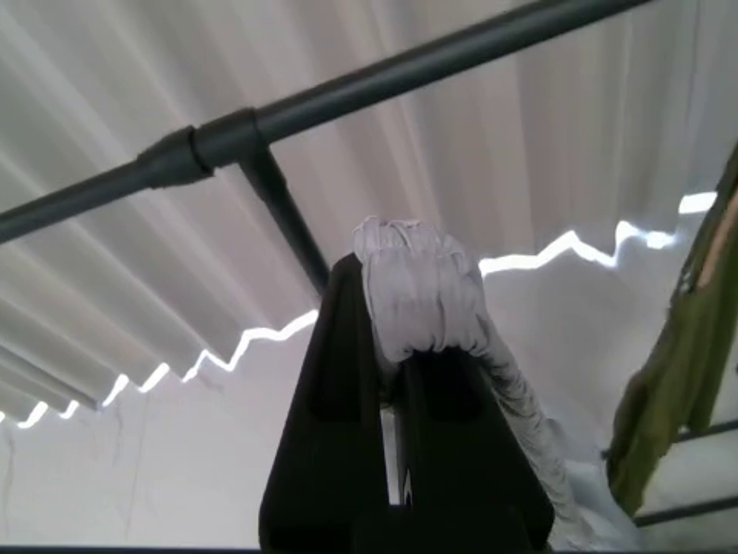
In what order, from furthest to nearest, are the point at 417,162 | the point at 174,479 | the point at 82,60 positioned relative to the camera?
1. the point at 174,479
2. the point at 417,162
3. the point at 82,60

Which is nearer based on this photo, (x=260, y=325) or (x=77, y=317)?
(x=77, y=317)

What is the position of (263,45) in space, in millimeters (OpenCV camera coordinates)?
(-204, -447, 947)

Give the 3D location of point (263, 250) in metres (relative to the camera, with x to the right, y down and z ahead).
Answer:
(-0.290, -0.073, 1.353)

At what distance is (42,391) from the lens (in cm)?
157.5

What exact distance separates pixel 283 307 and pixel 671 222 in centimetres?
113.6

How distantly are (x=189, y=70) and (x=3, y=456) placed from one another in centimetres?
154.3

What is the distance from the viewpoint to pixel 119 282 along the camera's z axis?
130.9cm

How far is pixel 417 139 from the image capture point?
3.819 ft

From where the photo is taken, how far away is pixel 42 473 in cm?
154.5

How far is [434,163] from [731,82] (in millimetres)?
671

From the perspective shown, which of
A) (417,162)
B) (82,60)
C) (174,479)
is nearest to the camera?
(82,60)

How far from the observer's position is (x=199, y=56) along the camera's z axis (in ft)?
3.070

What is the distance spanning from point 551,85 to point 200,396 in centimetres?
131.5

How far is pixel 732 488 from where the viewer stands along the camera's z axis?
3.505ft

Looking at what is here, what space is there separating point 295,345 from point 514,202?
772mm

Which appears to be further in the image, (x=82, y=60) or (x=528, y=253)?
(x=528, y=253)

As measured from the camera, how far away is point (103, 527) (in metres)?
1.382

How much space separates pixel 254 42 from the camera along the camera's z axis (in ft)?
3.081

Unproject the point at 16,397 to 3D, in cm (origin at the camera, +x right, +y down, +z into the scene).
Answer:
(-121.8, 41.8, 161.3)

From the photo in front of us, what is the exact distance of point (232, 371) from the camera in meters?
1.587

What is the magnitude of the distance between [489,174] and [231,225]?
2.202ft

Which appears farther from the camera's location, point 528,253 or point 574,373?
point 528,253
